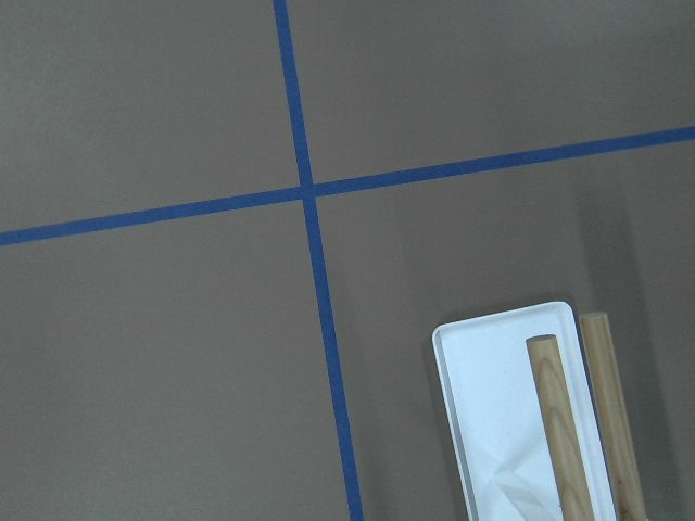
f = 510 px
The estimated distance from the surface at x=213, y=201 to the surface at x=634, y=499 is 13.0 in.
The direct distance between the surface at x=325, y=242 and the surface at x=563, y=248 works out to 7.1 in.
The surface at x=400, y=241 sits 15.1 in from the camera.
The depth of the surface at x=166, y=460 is 14.8 in.
